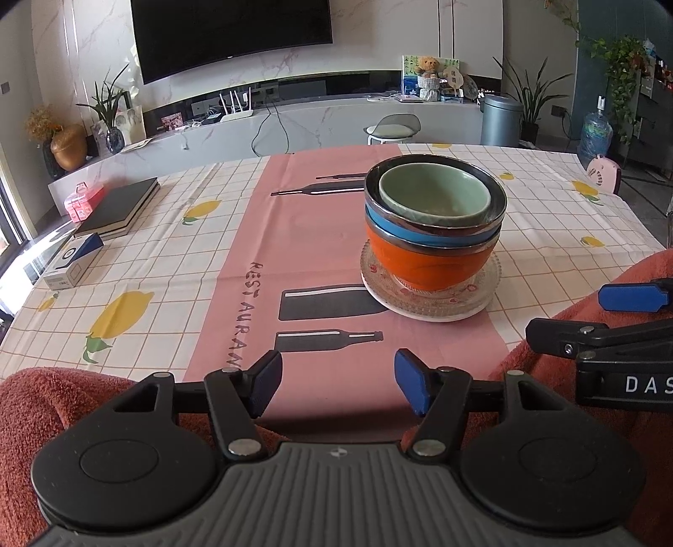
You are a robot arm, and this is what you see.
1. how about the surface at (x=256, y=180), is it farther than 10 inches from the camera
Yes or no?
yes
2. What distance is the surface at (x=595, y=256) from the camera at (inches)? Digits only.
13.7
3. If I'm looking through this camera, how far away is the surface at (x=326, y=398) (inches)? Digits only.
9.6
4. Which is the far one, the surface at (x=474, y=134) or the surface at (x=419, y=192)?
surface at (x=474, y=134)
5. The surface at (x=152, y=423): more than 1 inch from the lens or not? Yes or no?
yes
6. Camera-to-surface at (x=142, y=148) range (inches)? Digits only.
61.6
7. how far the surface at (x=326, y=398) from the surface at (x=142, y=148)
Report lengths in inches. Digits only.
79.4
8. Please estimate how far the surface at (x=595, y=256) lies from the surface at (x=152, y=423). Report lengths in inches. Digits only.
20.4
